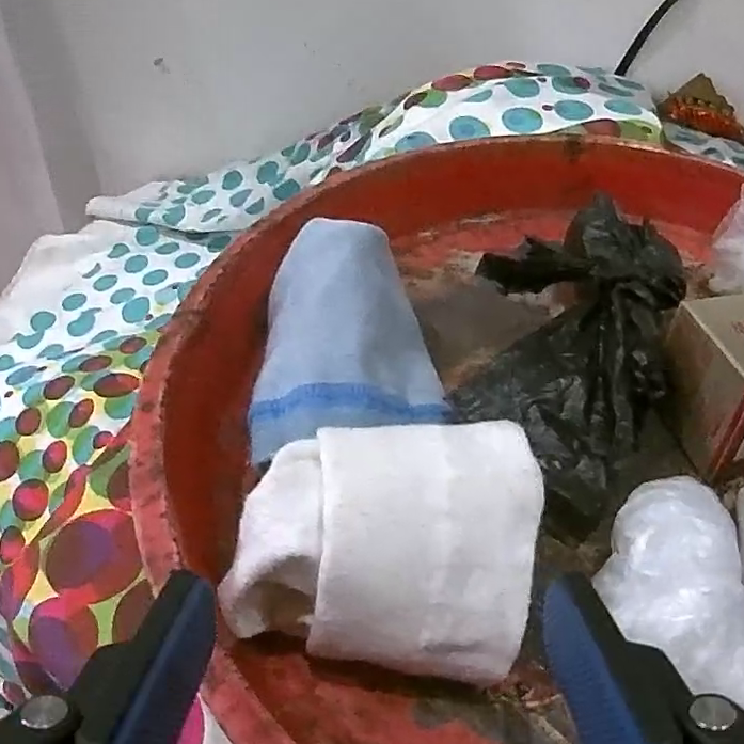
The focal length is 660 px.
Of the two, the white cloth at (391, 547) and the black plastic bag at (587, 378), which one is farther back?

the black plastic bag

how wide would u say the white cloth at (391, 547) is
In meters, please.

Best guess: 0.063 meters.

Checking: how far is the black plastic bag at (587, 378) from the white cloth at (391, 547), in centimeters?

~9.4 centimeters

